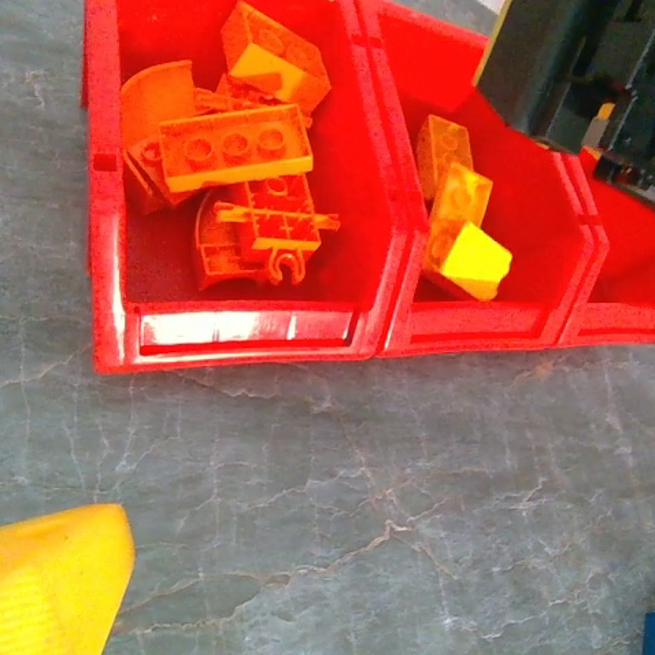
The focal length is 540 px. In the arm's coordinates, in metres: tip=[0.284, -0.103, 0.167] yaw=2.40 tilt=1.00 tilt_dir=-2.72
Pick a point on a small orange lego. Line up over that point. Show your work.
Small orange lego: pixel (251, 144)
Spot straight below the gripper: (194, 558)
Error right in the image: about -0.010 m, ignoring height (the point only appears right of the landing spot because of the viewpoint)
Error up in the image: about 0.170 m
Image right, in the arm's axes = (cos(yaw), sin(yaw)) = (cos(2.40), sin(2.40)) = (-0.737, 0.675)
Image up, in the arm's axes = (-sin(yaw), cos(yaw)) = (-0.675, -0.737)
Move = error right * image right + error up * image up = -0.010 * (-0.737, 0.675) + 0.170 * (-0.675, -0.737) = (-0.107, -0.132) m
New position = tip + move = (0.284, -0.103) + (-0.107, -0.132) = (0.177, -0.235) m
Length of the move = sqrt((-0.107)^2 + (-0.132)^2) = 0.170 m
Lined up already (within 0.02 m)? 0.170 >= 0.02, so no
